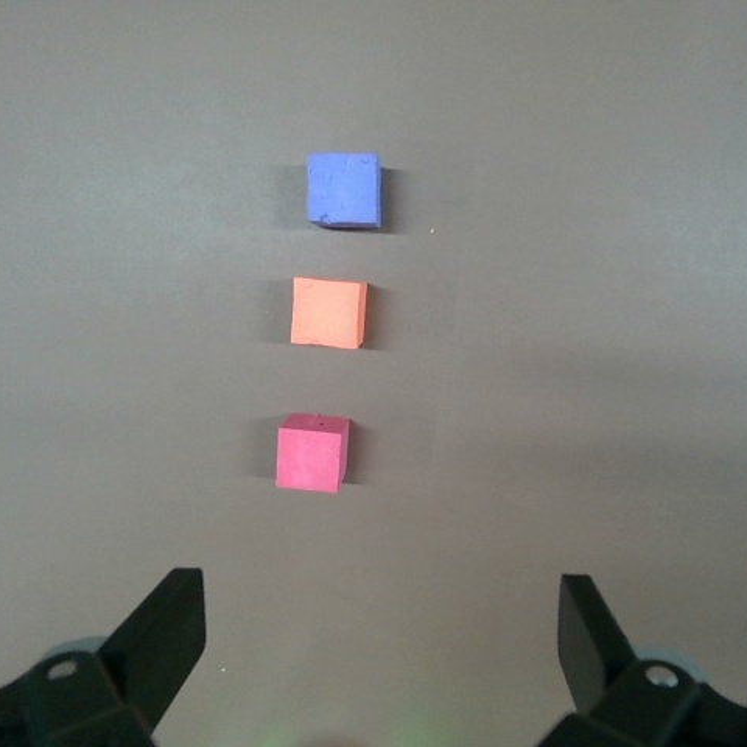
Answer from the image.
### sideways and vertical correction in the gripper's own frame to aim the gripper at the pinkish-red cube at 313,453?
Left: 9.1 centimetres, then down: 4.2 centimetres

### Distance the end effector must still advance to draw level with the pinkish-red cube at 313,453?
40.3 centimetres

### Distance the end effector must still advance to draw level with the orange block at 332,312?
38.8 centimetres

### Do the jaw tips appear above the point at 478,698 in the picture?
Yep

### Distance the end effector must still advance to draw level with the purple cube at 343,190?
38.1 centimetres

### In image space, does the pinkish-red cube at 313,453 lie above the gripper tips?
Yep

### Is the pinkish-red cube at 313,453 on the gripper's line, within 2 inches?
Nope

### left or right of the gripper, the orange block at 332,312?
Left

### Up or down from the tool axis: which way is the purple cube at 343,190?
Up

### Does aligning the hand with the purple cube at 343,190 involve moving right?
Nope

